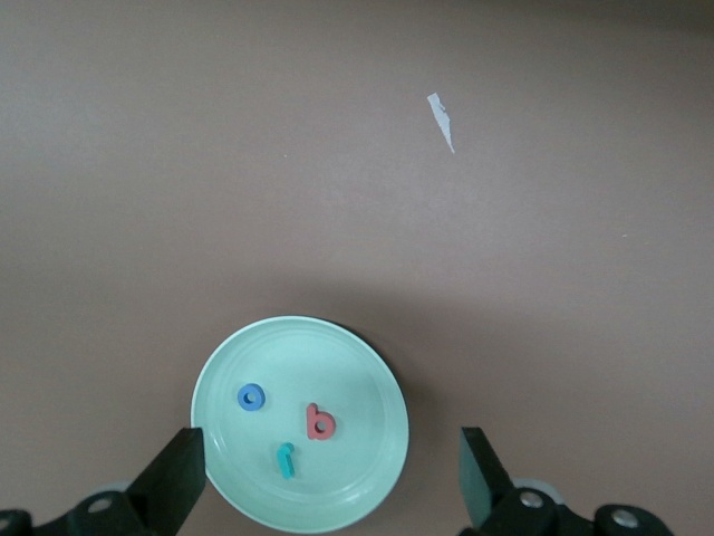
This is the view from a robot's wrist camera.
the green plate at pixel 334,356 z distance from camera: 15.4 in
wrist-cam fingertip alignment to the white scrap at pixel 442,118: right: 3.2 in and up: 6.9 in
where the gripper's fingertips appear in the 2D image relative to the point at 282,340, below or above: below
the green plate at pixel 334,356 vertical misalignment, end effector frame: down: 1.3 in
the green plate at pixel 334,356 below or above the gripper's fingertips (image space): above
